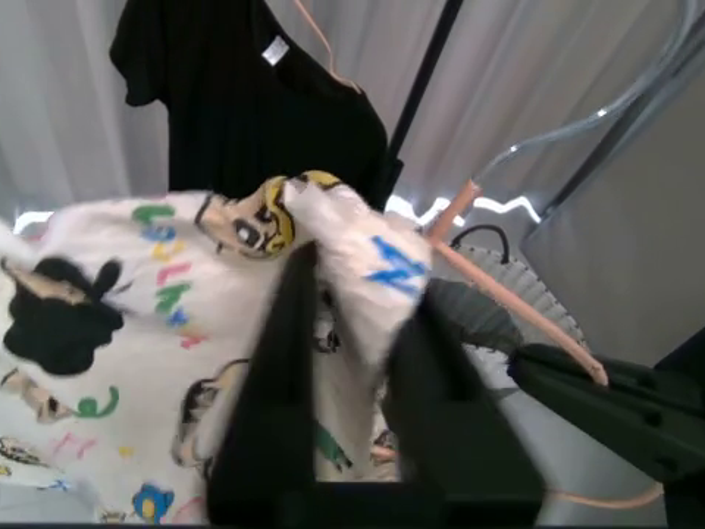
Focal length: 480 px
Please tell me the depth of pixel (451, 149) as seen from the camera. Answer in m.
1.65 m

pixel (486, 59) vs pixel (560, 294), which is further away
pixel (560, 294)

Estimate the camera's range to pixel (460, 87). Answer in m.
1.44 m

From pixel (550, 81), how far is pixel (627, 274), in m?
0.65 m

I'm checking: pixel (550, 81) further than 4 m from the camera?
no

